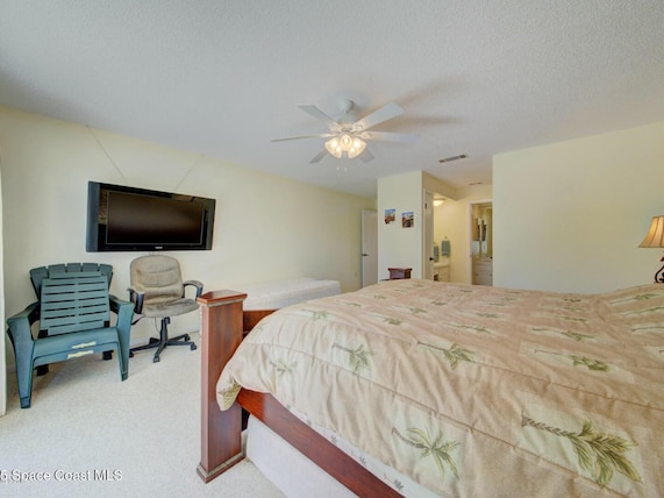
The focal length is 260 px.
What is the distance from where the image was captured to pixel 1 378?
1.80 m

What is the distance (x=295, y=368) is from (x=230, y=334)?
1.52 feet

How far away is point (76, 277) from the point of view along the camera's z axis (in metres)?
2.45

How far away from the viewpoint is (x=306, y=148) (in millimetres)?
3263

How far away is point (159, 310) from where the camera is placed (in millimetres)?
2684

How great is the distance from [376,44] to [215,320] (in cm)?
185

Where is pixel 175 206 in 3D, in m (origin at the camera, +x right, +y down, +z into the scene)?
(-1.91, -0.51, 3.21)

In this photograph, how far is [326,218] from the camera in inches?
216

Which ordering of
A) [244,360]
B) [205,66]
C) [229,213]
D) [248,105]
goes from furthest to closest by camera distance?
[229,213], [248,105], [205,66], [244,360]

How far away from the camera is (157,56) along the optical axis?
5.77 feet

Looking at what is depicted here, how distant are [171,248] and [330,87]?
2603 millimetres

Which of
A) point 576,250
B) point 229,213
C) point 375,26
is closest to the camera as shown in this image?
point 375,26

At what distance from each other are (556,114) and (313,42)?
2.39 m

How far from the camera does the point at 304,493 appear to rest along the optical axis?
1106 mm

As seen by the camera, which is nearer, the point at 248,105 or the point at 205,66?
the point at 205,66

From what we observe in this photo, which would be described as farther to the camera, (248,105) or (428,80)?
(248,105)

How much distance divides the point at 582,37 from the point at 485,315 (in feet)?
5.82

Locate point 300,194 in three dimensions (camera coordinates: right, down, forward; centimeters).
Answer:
(-59, -102, 496)

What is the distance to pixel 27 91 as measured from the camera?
2170 mm

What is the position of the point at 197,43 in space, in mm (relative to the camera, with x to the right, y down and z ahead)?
(-839, -1279, 1640)

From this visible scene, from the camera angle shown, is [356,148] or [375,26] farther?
[356,148]

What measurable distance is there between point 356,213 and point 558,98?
4.28 metres

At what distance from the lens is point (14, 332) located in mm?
1903
